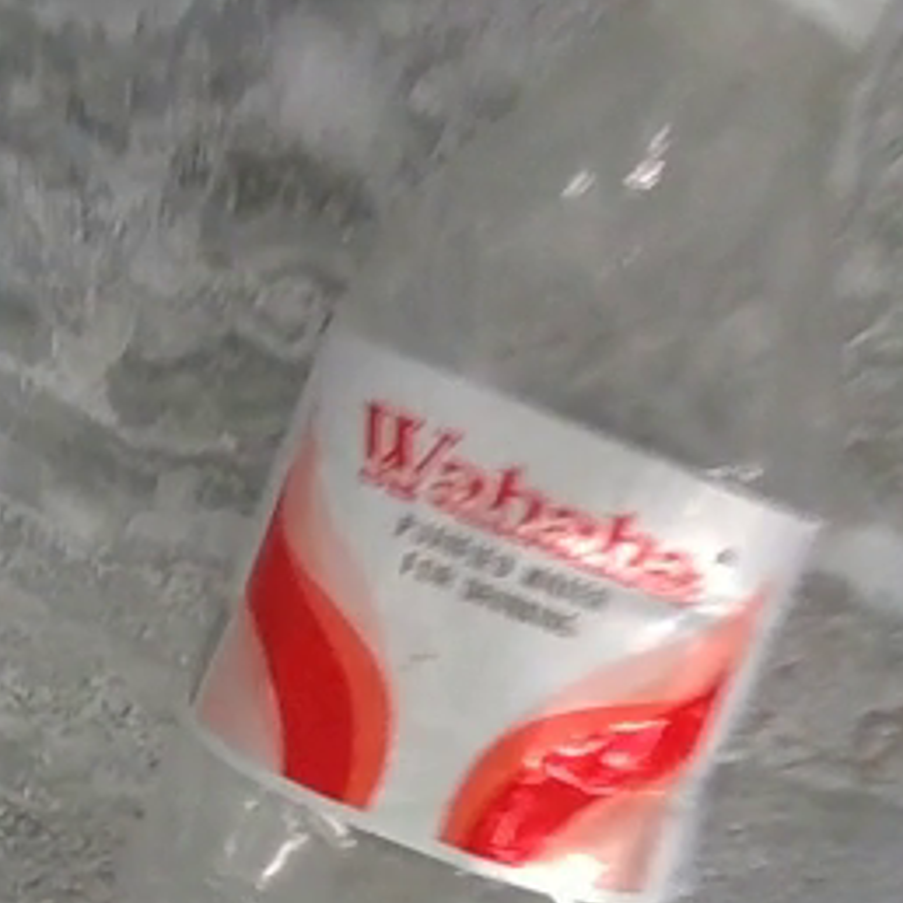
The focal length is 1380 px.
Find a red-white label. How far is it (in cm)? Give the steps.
Location: (505, 631)
Edge pixels: (259, 542), (727, 729)
Span in the image = sqrt((727 - 259)^2 + (729 - 542)^2) = 504 px
True span ≈ 5.5 cm
Distance from the camera = focal length * true span / span in the image = 1380 * 5.5 / 504 = 15.1 cm
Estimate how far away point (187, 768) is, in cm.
20.7
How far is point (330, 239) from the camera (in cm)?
19.9
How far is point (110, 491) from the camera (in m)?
0.202
